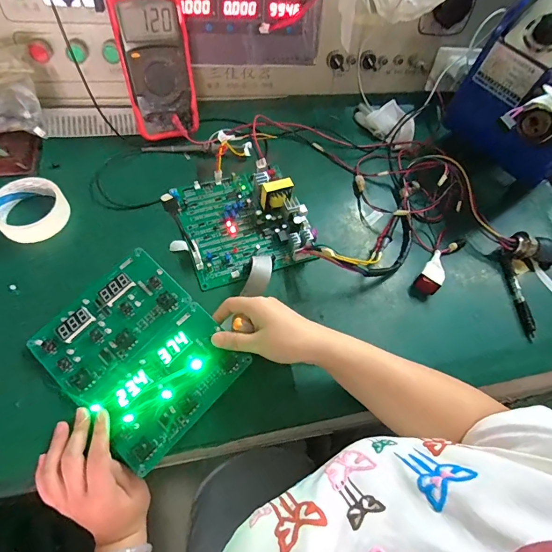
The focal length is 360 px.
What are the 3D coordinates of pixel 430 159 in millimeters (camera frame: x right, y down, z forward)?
(238, -180, 559)

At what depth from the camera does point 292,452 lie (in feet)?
1.996

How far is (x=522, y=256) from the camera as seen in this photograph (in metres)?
0.538

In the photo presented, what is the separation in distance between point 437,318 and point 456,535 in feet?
1.075

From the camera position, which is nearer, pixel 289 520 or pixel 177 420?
pixel 289 520

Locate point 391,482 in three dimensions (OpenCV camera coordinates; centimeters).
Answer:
(9.0, 16.1, 28.3)

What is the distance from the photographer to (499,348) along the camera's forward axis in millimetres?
500

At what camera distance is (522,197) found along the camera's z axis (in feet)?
1.943

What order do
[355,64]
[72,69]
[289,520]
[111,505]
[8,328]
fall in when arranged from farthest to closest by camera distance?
[355,64], [72,69], [8,328], [111,505], [289,520]

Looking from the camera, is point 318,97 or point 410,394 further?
point 318,97

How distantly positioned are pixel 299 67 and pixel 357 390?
1.720ft

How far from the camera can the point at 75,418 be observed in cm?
38.4

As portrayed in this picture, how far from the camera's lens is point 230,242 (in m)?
0.517

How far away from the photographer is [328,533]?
0.261 metres

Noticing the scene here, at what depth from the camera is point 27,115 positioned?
520mm

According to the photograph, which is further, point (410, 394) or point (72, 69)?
point (72, 69)

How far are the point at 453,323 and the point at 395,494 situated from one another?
0.992 feet

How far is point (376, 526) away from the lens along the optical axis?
253mm

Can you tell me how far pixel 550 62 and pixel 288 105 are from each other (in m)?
0.378

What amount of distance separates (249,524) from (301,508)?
4.8 cm

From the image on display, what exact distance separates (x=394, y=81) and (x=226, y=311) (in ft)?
1.714

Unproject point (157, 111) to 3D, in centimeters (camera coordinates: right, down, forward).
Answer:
(-18.3, -25.5, 56.2)

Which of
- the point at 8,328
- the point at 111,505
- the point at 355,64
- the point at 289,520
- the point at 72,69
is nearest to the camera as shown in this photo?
the point at 289,520
